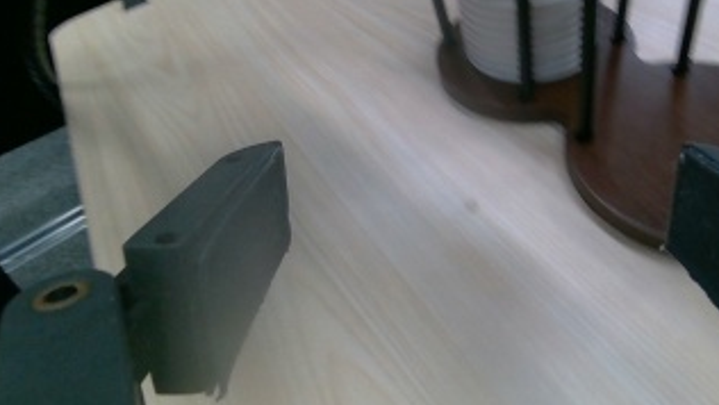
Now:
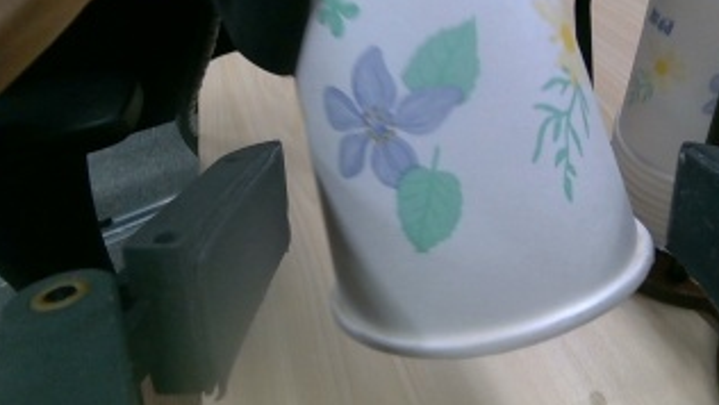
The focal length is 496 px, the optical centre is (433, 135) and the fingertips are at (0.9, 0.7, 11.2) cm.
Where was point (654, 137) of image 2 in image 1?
out of view
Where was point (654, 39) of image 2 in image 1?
out of view
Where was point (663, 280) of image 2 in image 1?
[514, 103]
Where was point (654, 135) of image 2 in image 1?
out of view
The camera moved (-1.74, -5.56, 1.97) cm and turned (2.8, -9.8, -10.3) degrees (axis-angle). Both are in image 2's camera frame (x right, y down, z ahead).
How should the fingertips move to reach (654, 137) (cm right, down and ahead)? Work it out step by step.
Same point in image 1: out of view, so can't triangulate
Depth by eye ≈ 19.4 cm
Right of the camera = (x − centre x) × depth / focal length = (654 − 433) × 19.4 / 496 = 8.6 cm
Down from the camera = (y − centre y) × depth / focal length = (137 − 135) × 19.4 / 496 = 0.1 cm
Offset = (right, down, depth) − fingertips = (8.6, 0.1, 19.4) − (0.9, 0.7, 11.2) = (7.7, -0.6, 8.2) cm
Between the fingers? no
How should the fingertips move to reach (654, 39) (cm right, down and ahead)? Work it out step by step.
Same point in image 1: out of view, so can't triangulate
Depth by eye ≈ 18.2 cm
Right of the camera = (x − centre x) × depth / focal length = (654 − 433) × 18.2 / 496 = 8.1 cm
Down from the camera = (y − centre y) × depth / focal length = (39 − 135) × 18.2 / 496 = -3.5 cm
Offset = (right, down, depth) − fingertips = (8.1, -3.5, 18.2) − (0.9, 0.7, 11.2) = (7.2, -4.2, 7.0) cm
Between the fingers? no
